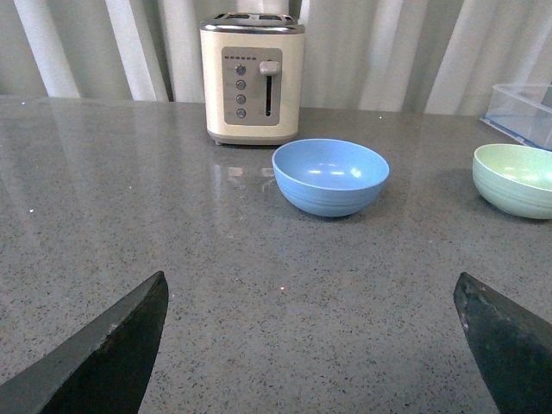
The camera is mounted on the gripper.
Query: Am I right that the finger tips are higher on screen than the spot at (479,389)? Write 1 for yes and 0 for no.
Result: 1.
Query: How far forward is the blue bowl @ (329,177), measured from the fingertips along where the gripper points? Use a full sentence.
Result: To be level with the blue bowl @ (329,177), the gripper must still advance 0.346 m.
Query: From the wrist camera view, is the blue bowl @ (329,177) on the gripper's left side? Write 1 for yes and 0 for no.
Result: 0
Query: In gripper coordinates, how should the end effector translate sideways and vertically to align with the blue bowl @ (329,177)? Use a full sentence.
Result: To line the gripper up with the blue bowl @ (329,177) in its own frame, it should move 0.063 m to the right and 0.121 m down.
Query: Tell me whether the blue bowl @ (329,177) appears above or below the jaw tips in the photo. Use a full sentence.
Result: The blue bowl @ (329,177) appears above the jaw tips in the photo.
